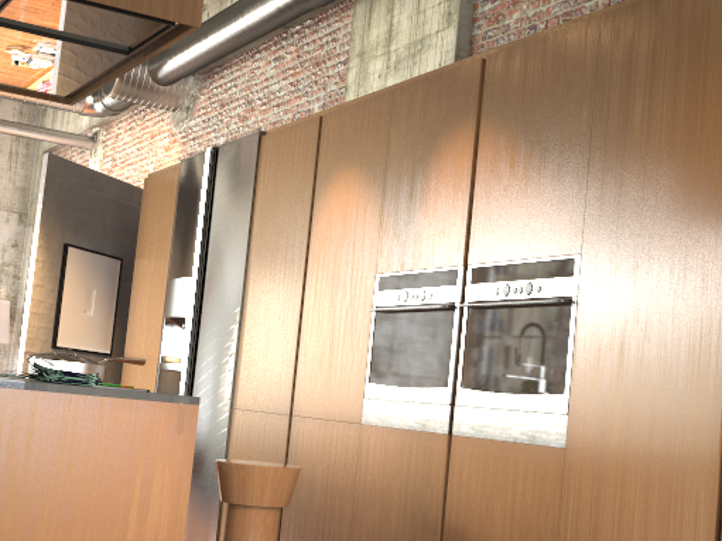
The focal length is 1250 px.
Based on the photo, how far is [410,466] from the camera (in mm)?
6068

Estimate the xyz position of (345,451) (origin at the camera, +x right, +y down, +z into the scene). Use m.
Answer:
(-0.08, 0.97, 6.69)

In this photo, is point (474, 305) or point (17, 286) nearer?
point (474, 305)

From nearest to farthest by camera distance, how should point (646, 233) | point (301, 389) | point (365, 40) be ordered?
point (646, 233)
point (301, 389)
point (365, 40)

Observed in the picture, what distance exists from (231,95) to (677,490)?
787 cm

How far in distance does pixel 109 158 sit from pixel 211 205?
6252 mm

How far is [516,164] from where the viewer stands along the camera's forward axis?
5.62m

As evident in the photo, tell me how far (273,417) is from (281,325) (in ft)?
1.83

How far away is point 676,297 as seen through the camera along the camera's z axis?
4.57 metres

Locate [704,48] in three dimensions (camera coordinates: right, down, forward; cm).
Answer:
(127, -82, 462)

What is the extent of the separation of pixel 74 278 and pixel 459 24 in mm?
4584

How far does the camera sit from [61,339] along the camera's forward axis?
10726mm

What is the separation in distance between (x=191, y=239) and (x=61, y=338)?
7.01 feet

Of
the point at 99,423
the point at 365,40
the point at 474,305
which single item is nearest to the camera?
the point at 99,423

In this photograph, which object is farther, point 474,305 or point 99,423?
point 474,305

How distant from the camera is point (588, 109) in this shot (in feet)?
17.1

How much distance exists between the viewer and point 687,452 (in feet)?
14.4

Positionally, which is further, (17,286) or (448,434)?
(17,286)

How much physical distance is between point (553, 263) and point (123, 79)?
7.74m

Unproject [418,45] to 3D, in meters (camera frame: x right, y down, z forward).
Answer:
(0.38, -1.48, 8.27)

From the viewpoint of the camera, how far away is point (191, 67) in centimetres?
1148

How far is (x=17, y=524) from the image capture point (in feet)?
12.7

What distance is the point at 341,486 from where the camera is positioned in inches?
263
